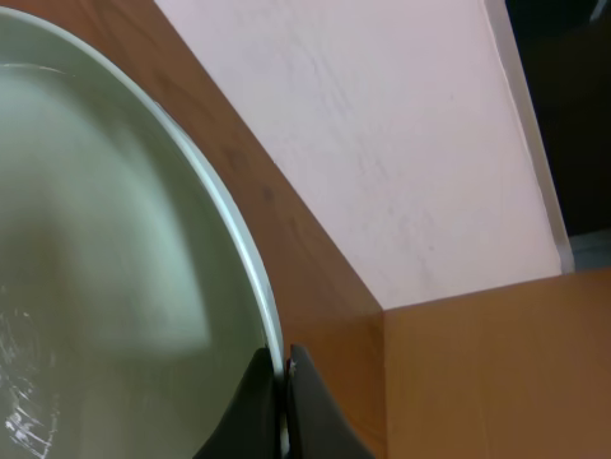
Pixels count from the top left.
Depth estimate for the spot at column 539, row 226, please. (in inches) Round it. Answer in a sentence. The distance between the lens and the spot at column 539, row 226 is 29 in.
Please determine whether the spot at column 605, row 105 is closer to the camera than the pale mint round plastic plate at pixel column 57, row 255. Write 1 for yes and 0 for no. 0
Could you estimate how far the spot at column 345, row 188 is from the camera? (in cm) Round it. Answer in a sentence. In camera coordinates, the spot at column 345, row 188 has a depth of 72 cm.
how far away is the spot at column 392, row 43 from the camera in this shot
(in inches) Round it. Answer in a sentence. The spot at column 392, row 43 is at a depth of 21 in.
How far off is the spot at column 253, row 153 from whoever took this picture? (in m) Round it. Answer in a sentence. The z-distance from the camera to the spot at column 253, row 153 is 0.65 m.
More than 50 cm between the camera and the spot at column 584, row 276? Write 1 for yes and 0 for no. 1
